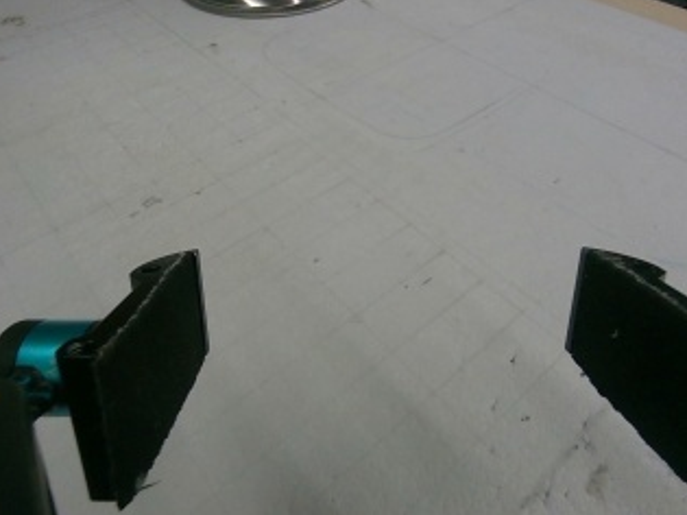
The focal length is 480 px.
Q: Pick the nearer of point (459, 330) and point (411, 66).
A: point (459, 330)
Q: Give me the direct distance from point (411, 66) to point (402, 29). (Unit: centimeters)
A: 5 centimetres
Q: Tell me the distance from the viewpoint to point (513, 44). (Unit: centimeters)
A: 30 centimetres
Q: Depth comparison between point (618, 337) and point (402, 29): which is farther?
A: point (402, 29)
